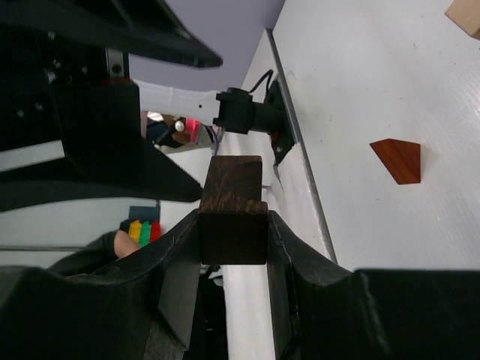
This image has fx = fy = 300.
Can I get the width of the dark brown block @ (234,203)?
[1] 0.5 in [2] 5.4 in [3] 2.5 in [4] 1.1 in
4
